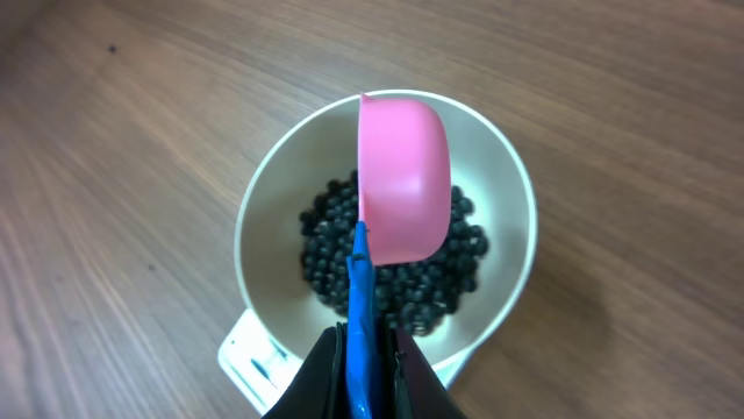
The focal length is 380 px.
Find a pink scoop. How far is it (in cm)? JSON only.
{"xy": [403, 151], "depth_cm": 13.9}
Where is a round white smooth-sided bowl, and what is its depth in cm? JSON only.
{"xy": [310, 157], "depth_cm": 26.1}
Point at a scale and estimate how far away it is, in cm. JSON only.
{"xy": [262, 368], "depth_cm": 28.1}
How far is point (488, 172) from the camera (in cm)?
22.8
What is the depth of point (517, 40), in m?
0.34
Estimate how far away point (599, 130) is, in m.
0.29
